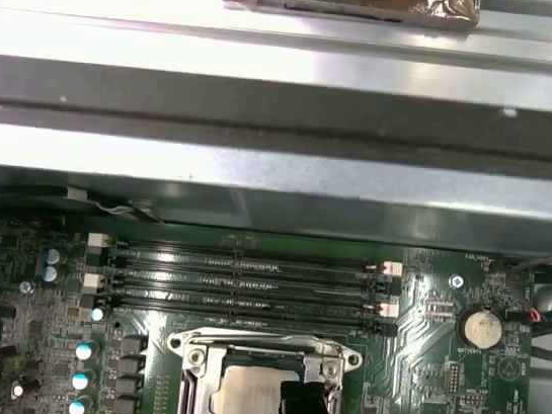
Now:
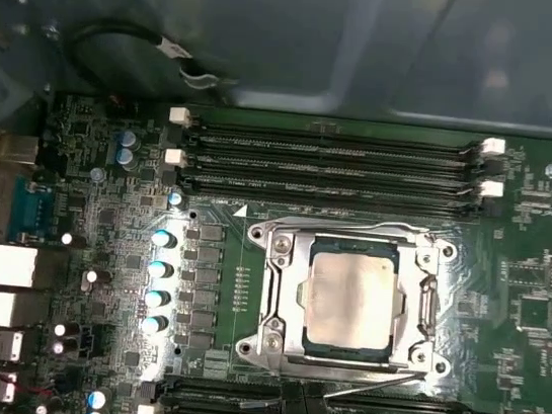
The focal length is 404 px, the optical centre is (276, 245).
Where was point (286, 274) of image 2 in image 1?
[200, 383]
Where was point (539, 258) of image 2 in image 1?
[439, 364]
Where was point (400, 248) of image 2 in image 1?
[306, 360]
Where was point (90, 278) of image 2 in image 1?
[17, 392]
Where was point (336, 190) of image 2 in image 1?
[250, 302]
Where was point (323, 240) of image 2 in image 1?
[235, 351]
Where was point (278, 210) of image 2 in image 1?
[195, 320]
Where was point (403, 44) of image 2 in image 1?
[283, 209]
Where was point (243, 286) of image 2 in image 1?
[163, 393]
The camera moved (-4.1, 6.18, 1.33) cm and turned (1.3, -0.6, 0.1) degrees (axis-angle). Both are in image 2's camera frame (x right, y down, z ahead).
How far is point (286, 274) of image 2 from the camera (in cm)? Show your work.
Match in image 1: (200, 383)
Lens distortion: small
With the camera's turn undone = (200, 383) rotated by (-1.3, 0.6, -0.1) degrees = (204, 393)
Disparity in y = 393 - 274 = 119 px
Pixels from centre = 393 - 245 = 148 px
Depth = (focal length × move down - pixels from centre × move ahead) / disparity = (404 × 6.18 - 148 × 1.33) / 119 = (2496.72 - 196.84) / 119 = 2299.88 / 119 = 19.3 cm
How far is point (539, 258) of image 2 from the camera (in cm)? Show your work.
Match in image 1: (439, 364)
Lens distortion: small
With the camera's turn undone = (439, 364) rotated by (-1.3, 0.6, -0.1) degrees = (445, 374)
Disparity in y = 374 - 258 = 116 px
Pixels from centre = 374 - 245 = 129 px
Depth = (focal length × move down - pixels from centre × move ahead) / disparity = (404 × 6.18 - 129 × 1.33) / 116 = (2496.72 - 171.57) / 116 = 2325.15 / 116 = 20.0 cm
